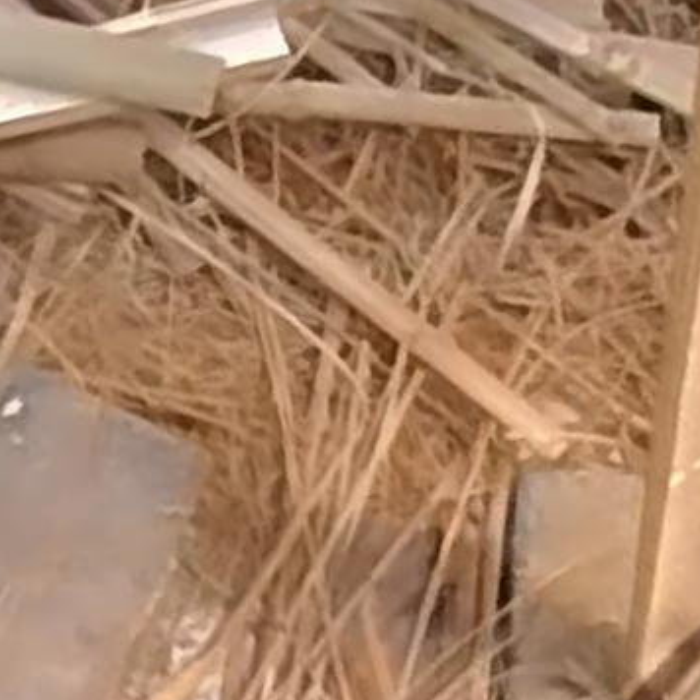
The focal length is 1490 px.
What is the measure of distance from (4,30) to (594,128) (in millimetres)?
291

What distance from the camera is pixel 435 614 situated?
2.218ft

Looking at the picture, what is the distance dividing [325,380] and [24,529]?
0.164m

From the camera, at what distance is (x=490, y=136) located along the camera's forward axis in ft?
2.467

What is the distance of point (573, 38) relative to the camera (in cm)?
75.9

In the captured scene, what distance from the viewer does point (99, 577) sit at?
2.094 ft

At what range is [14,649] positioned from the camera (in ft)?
2.078

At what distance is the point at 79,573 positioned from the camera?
639 mm

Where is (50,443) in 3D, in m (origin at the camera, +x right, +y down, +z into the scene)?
(-0.133, 0.041, 0.650)

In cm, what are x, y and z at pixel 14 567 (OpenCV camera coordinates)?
(-14.7, 9.5, 63.8)

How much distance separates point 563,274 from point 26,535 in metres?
0.289

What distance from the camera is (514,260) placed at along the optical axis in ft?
2.476

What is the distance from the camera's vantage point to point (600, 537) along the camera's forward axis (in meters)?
0.684

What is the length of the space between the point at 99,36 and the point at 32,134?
5.1cm

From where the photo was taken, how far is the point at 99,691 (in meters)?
0.628

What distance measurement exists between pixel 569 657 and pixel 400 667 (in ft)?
0.250

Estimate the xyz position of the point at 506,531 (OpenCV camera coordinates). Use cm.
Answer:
(7.2, 8.5, 69.7)
